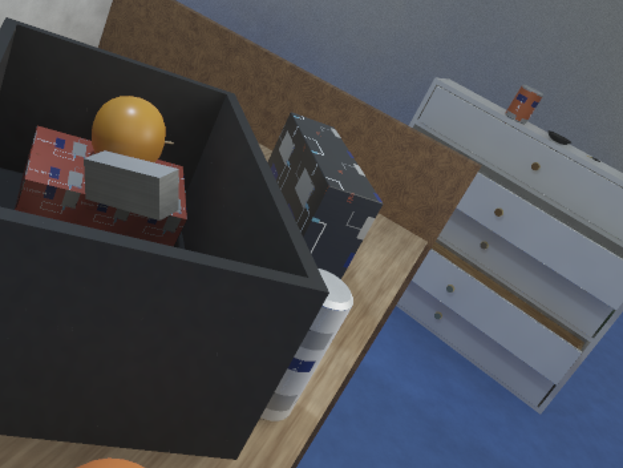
Q1. Depth reading at point (578, 399)? Reply in plain English.
A1. That's 242.9 cm.

Q2. If I'm looking through this camera, how far away is point (404, 216)? Reply in plain English.
A2. It's roughly 110.0 cm from the lens.

Q3. Checking: how far is the block at (132, 185) from my camera right now? Reply in plain English.
A3. About 56.7 cm from the camera.

